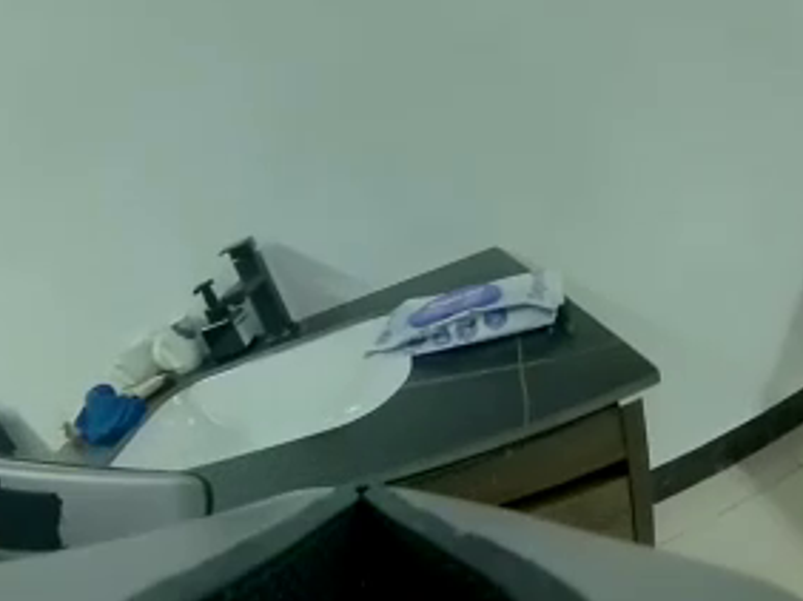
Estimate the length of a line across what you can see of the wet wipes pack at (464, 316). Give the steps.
Physical size ≈ 21.2 cm
Edges: (379, 337), (562, 293)
Size in the image = √((562 - 379)² + (337 - 293)²) = 188 px
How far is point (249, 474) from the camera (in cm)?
36.5
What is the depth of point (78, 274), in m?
0.758
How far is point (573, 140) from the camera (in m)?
0.683
